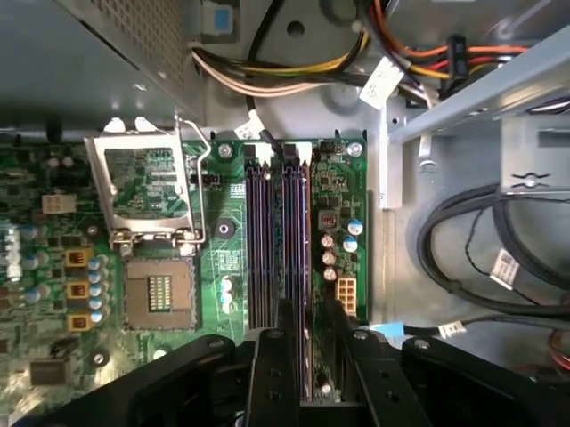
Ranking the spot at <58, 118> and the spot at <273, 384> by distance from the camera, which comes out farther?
spot at <58, 118>

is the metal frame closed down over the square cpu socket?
No, it's flipped open.

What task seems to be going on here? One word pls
Servicing

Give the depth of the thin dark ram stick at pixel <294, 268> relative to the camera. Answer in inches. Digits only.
7.3

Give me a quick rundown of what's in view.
Looking down into an open metal computer case with a green circuit board on the left and loose cables along the top and right. Long dark memory slots run down the board, next to a square socket with a metal frame. Black gripper fingers reach in from the bottom edge.

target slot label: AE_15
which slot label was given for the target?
The target slot label is AE_15.

